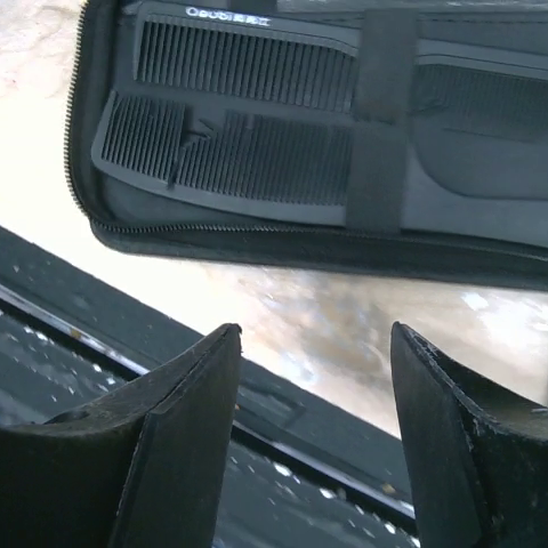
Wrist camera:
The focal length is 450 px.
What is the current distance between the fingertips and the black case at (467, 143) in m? Approximately 0.085 m
